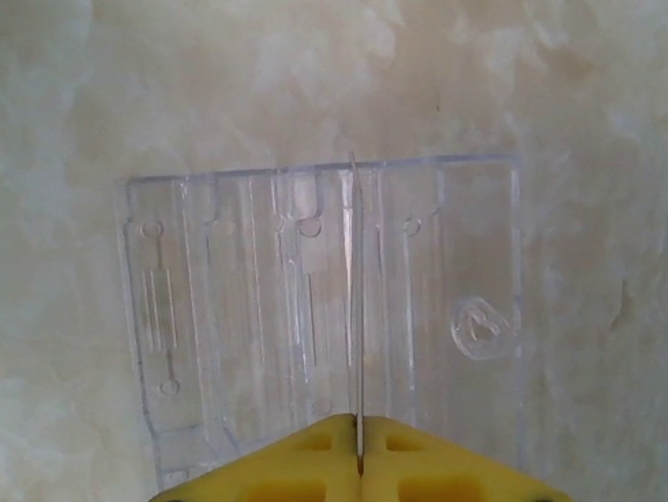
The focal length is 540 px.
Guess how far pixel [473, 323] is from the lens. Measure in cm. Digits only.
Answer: 25.3
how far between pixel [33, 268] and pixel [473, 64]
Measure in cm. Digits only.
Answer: 19.7
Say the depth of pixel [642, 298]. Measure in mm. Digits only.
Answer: 288
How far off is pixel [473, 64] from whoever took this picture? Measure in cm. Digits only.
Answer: 23.8
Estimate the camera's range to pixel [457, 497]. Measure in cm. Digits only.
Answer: 7.1
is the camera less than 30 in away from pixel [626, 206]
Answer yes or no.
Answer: yes
